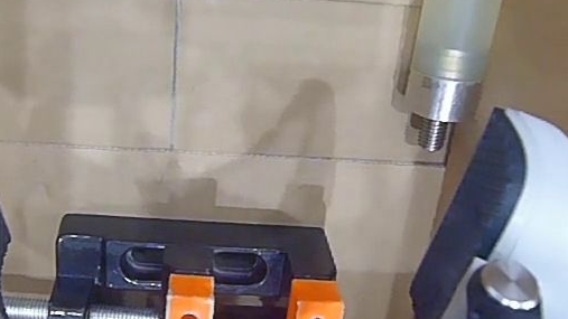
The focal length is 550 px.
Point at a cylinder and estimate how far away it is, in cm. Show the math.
Pixel: (453, 39)
Opposite edges: (412, 59), (483, 74)
Size in the image = √((483 - 412)² + (74 - 59)²) = 73 px
Physical size ≈ 2.4 cm
Distance from the camera = focal length · physical size / size in the image = 550 · 2.4 / 73 = 18.1 cm
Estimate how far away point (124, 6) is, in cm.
19.7
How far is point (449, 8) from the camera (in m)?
0.18
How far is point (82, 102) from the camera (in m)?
0.21
